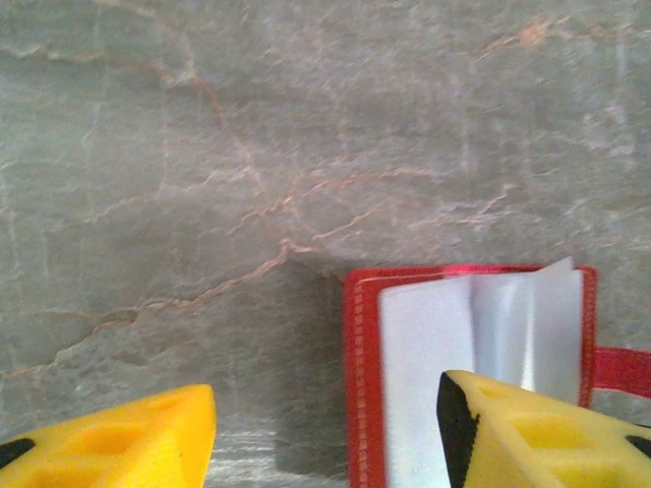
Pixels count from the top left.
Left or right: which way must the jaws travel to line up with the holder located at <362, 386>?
right
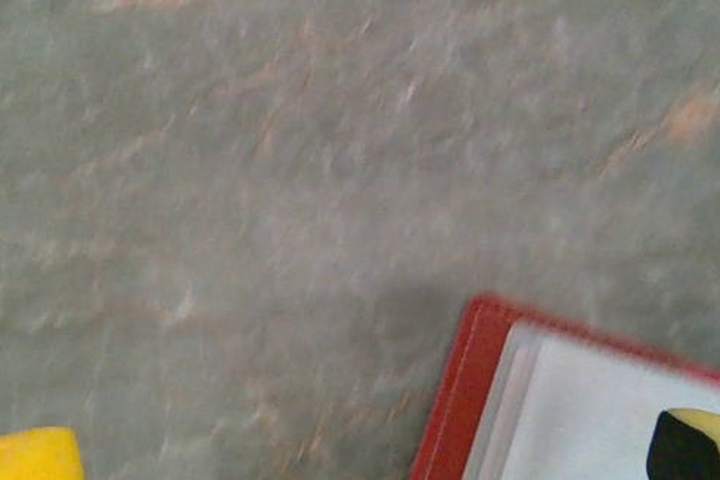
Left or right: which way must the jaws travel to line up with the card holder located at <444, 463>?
right
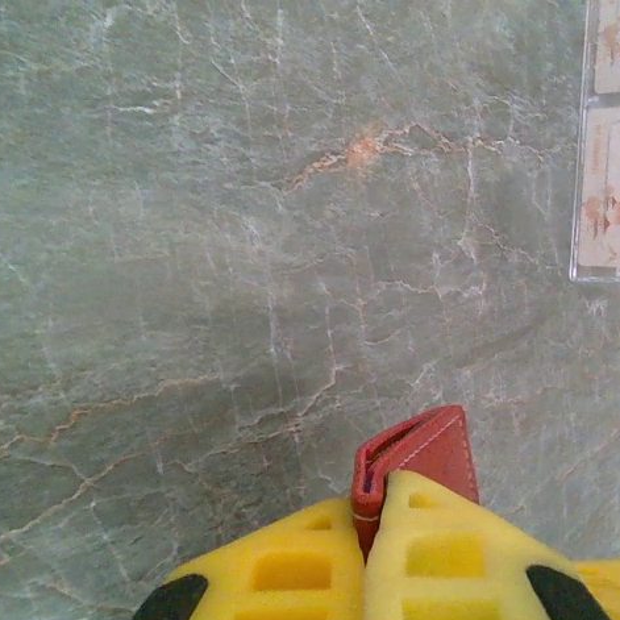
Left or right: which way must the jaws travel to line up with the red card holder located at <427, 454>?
right
